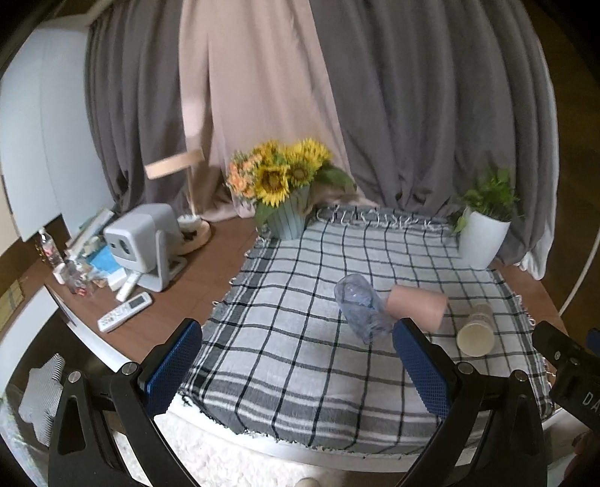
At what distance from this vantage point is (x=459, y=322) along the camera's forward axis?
1.189 ft

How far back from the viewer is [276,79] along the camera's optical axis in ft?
1.686

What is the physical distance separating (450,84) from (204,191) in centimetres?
86.4

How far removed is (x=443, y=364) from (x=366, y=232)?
624mm

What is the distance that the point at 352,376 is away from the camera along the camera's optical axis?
313 millimetres

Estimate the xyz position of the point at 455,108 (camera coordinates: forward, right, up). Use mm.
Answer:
(394, 403, 372)

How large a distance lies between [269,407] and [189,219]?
2.054ft

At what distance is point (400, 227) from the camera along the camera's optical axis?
0.662m

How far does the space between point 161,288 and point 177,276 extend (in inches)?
2.93

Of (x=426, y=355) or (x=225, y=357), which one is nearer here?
(x=426, y=355)

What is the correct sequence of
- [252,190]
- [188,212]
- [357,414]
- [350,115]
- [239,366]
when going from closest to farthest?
1. [357,414]
2. [239,366]
3. [252,190]
4. [350,115]
5. [188,212]

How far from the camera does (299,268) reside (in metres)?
0.545

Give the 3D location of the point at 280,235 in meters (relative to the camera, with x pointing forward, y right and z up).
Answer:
(0.655, -0.049, 0.055)

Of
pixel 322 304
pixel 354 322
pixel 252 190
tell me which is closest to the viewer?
pixel 354 322

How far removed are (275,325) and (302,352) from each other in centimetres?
7.8

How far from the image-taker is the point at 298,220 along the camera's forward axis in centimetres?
62.9

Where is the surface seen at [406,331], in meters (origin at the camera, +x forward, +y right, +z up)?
(0.095, 0.051, -0.036)

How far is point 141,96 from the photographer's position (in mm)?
525

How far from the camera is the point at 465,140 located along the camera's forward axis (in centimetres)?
46.7

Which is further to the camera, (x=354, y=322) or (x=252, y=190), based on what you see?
(x=252, y=190)

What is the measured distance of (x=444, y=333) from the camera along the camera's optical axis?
349 mm

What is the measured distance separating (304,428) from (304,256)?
411mm

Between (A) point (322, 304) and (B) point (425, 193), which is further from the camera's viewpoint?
(B) point (425, 193)
